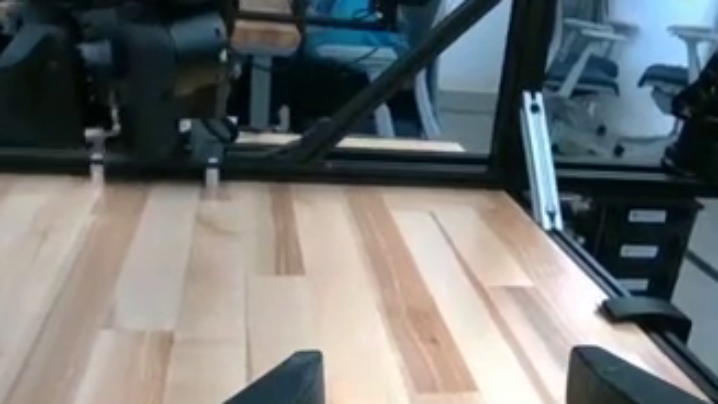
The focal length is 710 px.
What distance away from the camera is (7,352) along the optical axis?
1.338 feet

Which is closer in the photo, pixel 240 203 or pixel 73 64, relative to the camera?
pixel 73 64

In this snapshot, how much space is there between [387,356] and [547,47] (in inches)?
16.24

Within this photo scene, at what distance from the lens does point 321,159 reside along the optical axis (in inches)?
29.54

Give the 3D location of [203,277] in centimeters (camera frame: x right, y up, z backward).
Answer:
(-11.2, -5.5, -51.5)

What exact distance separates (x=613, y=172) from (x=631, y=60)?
382.1 centimetres

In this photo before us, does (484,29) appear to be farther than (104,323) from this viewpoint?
Yes

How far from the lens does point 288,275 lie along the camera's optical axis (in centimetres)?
52.9

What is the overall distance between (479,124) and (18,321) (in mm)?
589

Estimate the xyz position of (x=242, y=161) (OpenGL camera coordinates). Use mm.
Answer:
(-116, 40, -727)

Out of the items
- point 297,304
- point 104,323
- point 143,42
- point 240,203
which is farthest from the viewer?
point 240,203

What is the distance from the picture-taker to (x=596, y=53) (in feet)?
13.886

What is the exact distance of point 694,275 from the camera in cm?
269.6

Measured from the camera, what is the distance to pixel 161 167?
2.328ft

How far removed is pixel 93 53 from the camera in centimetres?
34.5

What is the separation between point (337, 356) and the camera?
431mm

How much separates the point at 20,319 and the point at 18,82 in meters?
0.174

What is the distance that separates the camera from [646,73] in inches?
162.55

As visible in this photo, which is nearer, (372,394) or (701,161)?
(372,394)

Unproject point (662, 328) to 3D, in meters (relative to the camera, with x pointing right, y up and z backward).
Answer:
(0.217, -0.090, -0.494)

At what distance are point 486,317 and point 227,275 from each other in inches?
7.46

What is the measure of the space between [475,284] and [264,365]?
0.642 feet

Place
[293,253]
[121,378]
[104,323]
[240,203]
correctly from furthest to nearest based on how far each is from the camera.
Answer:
[240,203] → [293,253] → [104,323] → [121,378]
